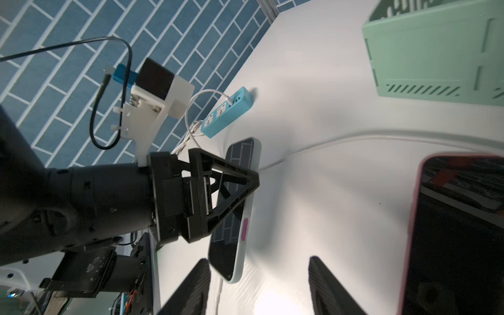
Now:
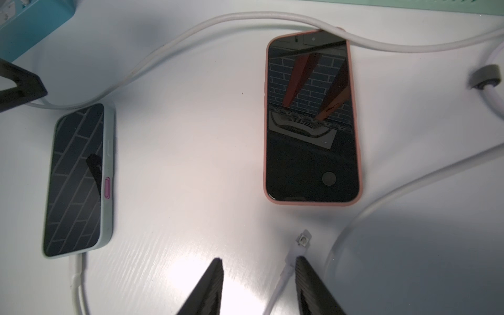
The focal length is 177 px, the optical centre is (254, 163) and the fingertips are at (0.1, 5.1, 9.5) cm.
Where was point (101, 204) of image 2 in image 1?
[239, 245]
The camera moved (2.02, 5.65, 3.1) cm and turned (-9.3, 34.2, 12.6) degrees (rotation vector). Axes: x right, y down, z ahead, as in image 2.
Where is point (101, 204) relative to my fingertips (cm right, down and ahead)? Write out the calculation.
In image 1: (239, 245)
Lens distortion: small, but non-square pixels can throw off triangulation
Depth by eye ≈ 17.3 cm
Right of the camera ≈ -15.1 cm
Down from the camera ≈ 3.7 cm
Offset = (right, down, depth) − fingertips = (-15.1, 3.7, 17.3) − (0.1, 5.1, 9.5) = (-15.2, -1.4, 7.8) cm
If I closed now, would that point be between the fingertips? no
